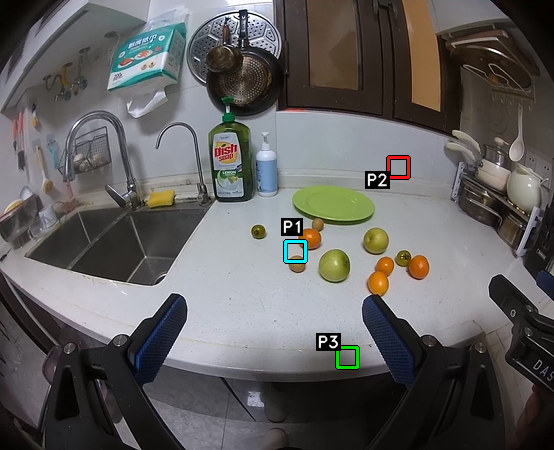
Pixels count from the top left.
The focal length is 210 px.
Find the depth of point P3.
21.1 cm
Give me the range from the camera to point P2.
62.8 cm
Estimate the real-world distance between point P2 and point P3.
66.5 cm
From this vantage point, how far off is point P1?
39.3 cm
